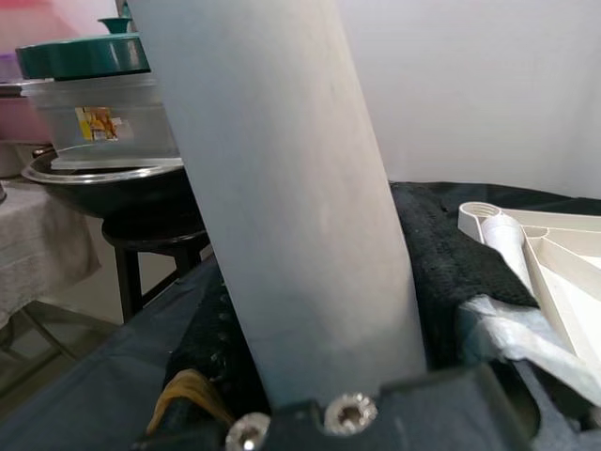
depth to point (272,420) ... 6 cm.
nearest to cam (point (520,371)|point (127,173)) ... Point (520,371).
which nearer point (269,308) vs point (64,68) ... Point (269,308).
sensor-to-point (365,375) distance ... 6 cm.
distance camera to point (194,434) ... 6 cm.
